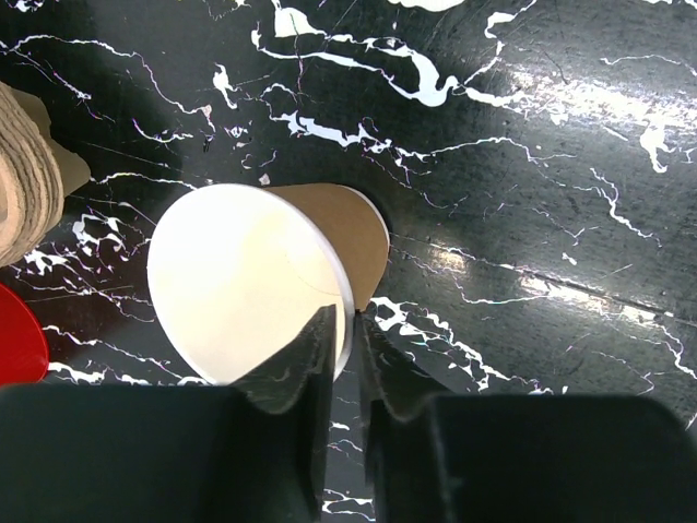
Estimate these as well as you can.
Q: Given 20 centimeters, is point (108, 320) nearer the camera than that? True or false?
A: False.
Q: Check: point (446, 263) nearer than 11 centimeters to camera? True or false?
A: False.
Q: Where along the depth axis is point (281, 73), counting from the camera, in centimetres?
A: Roughly 21.9 centimeters.
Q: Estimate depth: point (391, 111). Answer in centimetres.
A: 21.1 centimeters from the camera.
